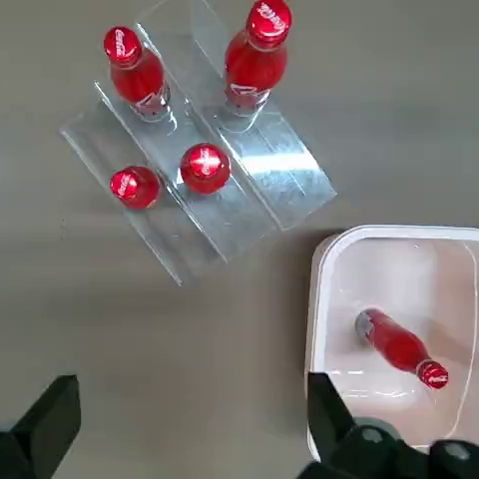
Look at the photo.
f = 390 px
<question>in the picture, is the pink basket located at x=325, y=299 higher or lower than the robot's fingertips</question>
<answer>higher</answer>
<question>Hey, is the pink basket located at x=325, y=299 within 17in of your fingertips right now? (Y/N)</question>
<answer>Y</answer>
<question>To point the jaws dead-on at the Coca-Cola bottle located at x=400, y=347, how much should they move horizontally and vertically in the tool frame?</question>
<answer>right 24.2cm and down 12.1cm</answer>
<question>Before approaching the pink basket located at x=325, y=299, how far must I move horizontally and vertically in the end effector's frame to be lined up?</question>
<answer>right 13.7cm and down 5.1cm</answer>
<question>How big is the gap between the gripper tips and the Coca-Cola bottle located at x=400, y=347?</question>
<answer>42.4cm</answer>
